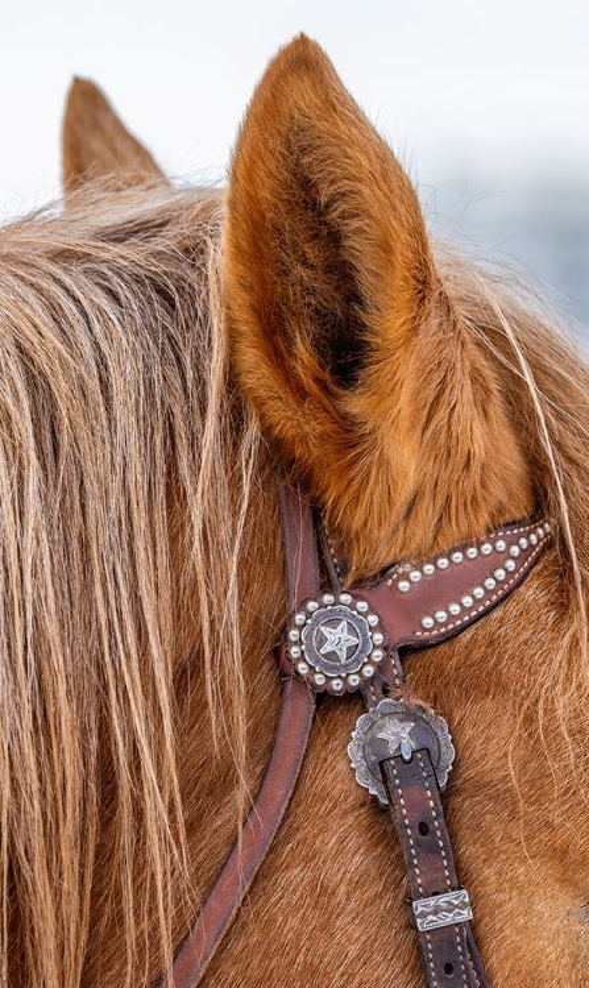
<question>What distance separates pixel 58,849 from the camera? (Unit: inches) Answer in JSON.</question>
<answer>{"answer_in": 18.9}</answer>
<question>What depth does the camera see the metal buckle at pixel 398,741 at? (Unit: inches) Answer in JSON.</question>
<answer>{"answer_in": 19.4}</answer>
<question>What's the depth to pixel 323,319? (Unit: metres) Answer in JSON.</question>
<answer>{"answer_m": 0.503}</answer>
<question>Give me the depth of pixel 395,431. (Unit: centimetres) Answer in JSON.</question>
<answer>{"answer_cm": 49.2}</answer>
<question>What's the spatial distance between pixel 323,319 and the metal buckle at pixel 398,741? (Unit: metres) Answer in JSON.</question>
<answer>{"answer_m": 0.155}</answer>
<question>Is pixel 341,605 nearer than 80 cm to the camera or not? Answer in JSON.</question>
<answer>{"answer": true}</answer>
